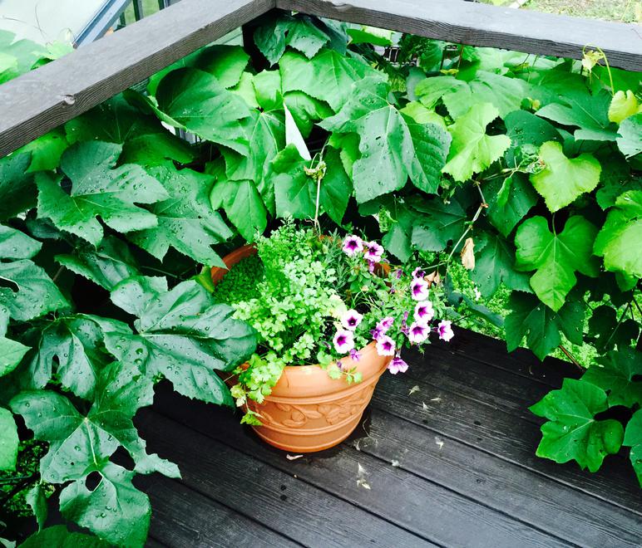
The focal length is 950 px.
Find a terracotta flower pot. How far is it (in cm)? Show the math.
Pixel: (312, 395)
Edge pixels: (224, 257), (340, 442)
Size in pixels = √((340 − 224)² + (442 − 257)²) = 218 px
Physical size ≈ 44.3 cm
Depth = focal length × physical size / size in pixels = 950 × 44.3 / 218 = 193.1 cm
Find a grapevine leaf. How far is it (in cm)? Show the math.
Pixel: (91, 428)
Edge pixels: (34, 432), (150, 403)
Size in pixels = √((150 − 34)² + (432 − 403)²) = 120 px
Physical size ≈ 19.7 cm
Depth = focal length × physical size / size in pixels = 950 × 19.7 / 120 = 156.0 cm
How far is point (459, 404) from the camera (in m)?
2.160
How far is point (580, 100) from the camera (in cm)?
186.4
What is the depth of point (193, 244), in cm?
182.2
